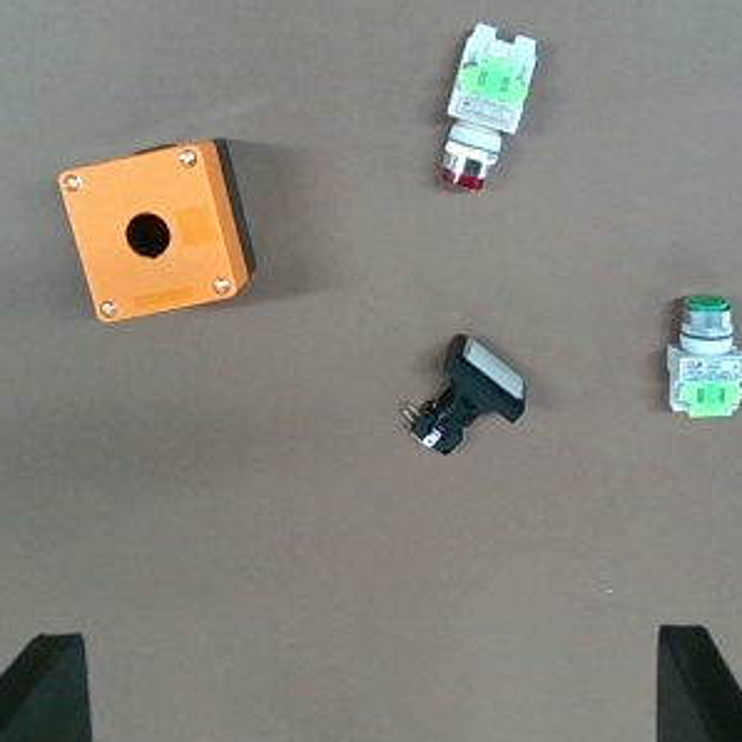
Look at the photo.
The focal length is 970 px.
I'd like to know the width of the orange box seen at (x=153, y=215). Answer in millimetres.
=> 82
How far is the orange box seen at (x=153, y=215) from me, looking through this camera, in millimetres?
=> 475
